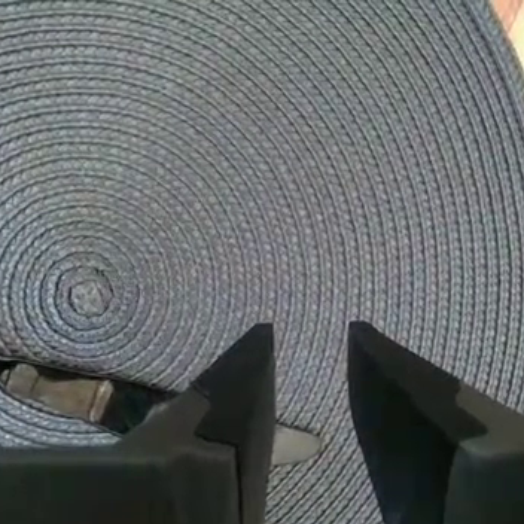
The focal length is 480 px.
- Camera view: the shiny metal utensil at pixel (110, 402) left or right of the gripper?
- Left, as far as I can tell.
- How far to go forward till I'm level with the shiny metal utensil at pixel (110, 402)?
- Roughly 0.046 m.
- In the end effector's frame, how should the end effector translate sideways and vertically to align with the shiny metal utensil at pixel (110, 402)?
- Move the gripper 0.064 m left and 0.047 m down.
